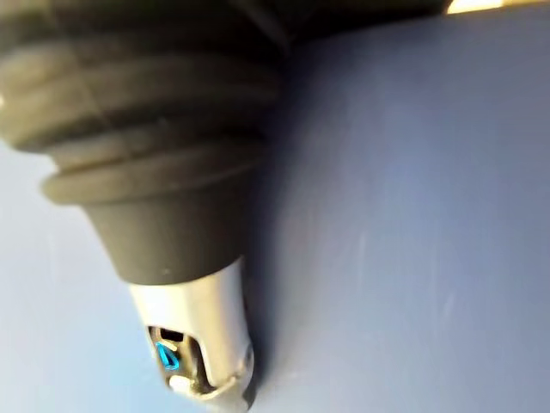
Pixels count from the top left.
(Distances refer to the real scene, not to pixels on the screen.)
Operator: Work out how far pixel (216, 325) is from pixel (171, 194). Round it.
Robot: The distance is about 5 centimeters.
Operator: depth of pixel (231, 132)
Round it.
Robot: The depth is 8 centimeters.
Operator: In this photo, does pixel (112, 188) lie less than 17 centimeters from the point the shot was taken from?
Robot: yes
